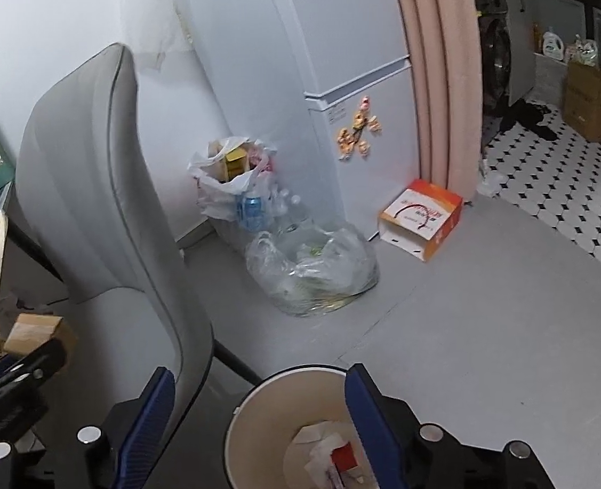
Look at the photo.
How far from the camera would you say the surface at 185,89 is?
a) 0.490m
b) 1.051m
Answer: b) 1.051m
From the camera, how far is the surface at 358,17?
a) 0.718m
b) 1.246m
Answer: a) 0.718m
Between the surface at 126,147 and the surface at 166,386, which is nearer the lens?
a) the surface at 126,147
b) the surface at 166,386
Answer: b) the surface at 166,386
